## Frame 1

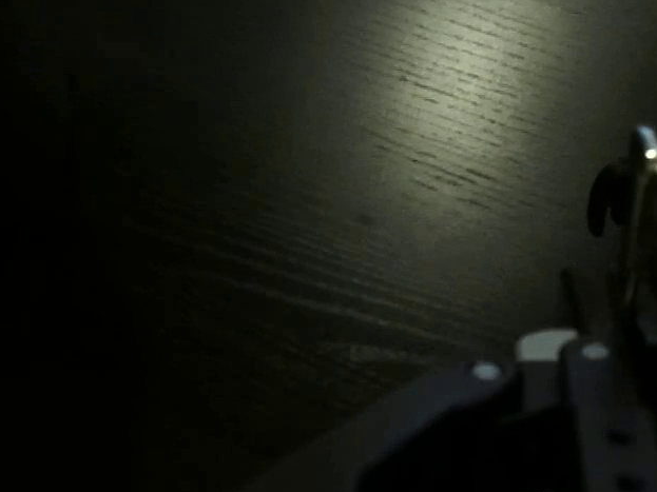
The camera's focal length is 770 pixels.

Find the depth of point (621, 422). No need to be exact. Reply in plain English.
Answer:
The image puts point (621, 422) at a depth of 0.10 m.
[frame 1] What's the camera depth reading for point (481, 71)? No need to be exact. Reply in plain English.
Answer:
The estimated depth of point (481, 71) from the camera is 0.34 m.
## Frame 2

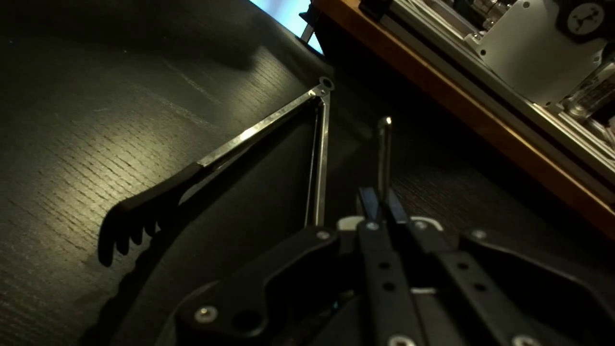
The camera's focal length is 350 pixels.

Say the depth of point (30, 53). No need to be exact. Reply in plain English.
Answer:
The range from the camera to point (30, 53) is 0.26 m.
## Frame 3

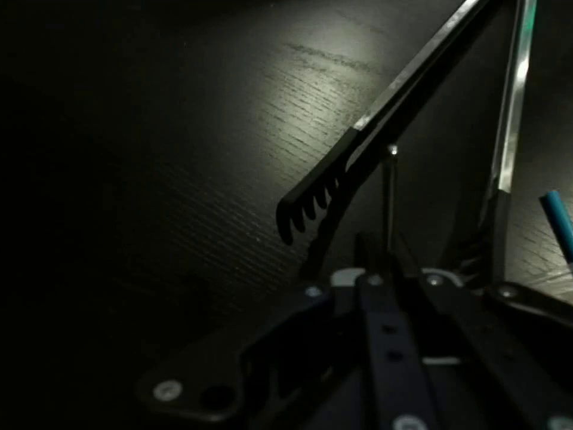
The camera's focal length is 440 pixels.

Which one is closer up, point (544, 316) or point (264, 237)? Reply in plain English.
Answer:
Between point (544, 316) and point (264, 237), the lens is nearest to point (544, 316).
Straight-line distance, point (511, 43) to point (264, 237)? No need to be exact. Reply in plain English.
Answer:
Measured in 3D, the distance from point (511, 43) to point (264, 237) is 0.22 m.
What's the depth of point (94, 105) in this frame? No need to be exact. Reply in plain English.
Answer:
The image puts point (94, 105) at a depth of 0.33 m.
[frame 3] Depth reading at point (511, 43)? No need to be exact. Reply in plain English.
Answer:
Relative to the camera, point (511, 43) sits at a depth of 0.30 m.
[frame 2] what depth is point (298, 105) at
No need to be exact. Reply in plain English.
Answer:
The z-distance from the camera to point (298, 105) is 0.35 m.
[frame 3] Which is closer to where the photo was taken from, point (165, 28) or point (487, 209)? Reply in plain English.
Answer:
Out of point (165, 28) and point (487, 209), closest to the camera is point (487, 209).
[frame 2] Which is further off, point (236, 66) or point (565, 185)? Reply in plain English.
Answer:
When point (236, 66) and point (565, 185) are compared by camera distance, the farther is point (565, 185).
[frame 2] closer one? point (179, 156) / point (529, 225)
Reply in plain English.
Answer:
Looking at point (179, 156) and point (529, 225), the camera sits closer to point (179, 156).
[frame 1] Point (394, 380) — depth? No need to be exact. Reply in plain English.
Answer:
Point (394, 380) sits 0.30 m from the camera.
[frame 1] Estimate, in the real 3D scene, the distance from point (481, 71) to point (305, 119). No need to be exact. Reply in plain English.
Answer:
The distance from point (481, 71) to point (305, 119) is 0.08 m.
